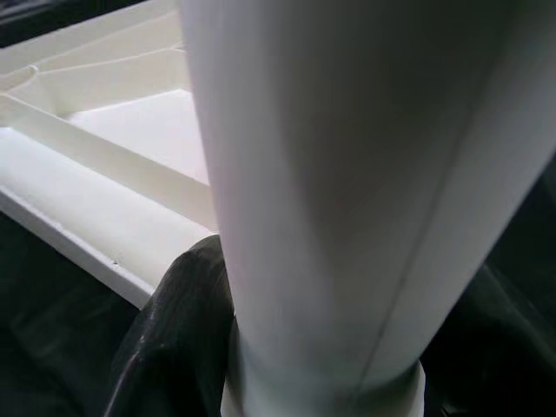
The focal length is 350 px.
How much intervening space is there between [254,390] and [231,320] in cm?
1.3

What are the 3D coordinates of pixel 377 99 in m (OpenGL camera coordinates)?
(0.012, 0.013, -0.043)

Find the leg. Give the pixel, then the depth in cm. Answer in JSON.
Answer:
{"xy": [347, 175], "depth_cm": 4.9}

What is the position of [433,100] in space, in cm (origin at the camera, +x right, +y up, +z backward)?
(1.9, 1.3, -4.4)

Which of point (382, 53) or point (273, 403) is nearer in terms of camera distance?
point (382, 53)

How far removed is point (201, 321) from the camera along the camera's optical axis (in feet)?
0.194

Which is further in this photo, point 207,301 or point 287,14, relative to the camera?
point 207,301

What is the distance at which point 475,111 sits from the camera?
47 mm

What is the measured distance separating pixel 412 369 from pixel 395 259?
2.3 cm

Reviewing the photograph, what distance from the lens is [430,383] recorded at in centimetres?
6.1

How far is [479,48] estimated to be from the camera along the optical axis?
0.042m

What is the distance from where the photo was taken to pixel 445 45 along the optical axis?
0.133ft

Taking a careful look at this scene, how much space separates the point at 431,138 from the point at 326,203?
17mm

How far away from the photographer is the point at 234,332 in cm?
6.5

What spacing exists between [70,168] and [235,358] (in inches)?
7.54

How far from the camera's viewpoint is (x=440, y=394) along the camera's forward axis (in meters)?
0.060

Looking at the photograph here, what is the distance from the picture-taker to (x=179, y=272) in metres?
0.069
